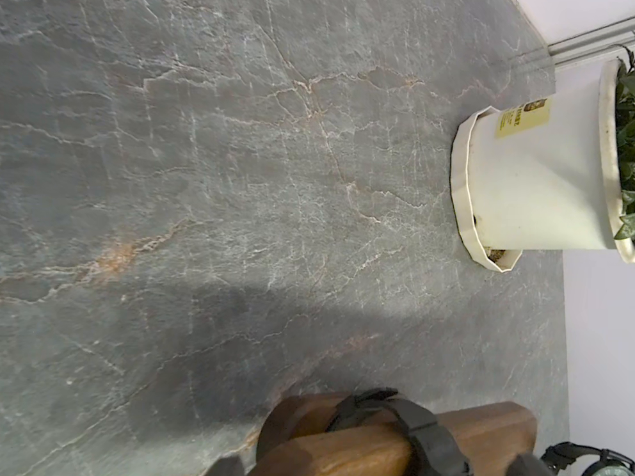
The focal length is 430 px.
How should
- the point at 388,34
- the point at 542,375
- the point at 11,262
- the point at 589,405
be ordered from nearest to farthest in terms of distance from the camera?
1. the point at 11,262
2. the point at 388,34
3. the point at 542,375
4. the point at 589,405

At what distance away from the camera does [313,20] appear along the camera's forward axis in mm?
286

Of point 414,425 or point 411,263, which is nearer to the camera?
point 414,425

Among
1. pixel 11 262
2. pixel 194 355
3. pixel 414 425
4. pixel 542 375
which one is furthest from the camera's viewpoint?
pixel 542 375

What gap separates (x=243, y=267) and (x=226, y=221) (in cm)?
2.5

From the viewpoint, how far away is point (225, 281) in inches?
9.00

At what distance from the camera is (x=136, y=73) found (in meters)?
0.204

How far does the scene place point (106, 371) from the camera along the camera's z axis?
0.617 ft

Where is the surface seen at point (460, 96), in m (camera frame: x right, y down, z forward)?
(0.150, -0.138, 0.434)

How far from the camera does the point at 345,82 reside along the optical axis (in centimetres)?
30.6

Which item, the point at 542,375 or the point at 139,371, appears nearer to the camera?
the point at 139,371

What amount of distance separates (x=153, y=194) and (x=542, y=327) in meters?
0.559

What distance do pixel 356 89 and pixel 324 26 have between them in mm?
45

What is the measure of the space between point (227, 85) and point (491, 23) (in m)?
0.413

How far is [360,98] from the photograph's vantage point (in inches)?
12.47

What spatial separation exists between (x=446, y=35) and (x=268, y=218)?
0.294 meters

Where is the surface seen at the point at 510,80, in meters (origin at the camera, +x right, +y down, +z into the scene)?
(0.256, -0.195, 0.542)

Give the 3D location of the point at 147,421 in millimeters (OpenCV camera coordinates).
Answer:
(-72, 75, 198)

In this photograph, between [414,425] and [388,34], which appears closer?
[414,425]

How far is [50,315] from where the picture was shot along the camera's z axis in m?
0.176

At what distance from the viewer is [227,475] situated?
8.8cm

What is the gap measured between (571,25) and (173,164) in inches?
29.79

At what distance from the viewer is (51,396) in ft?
0.573
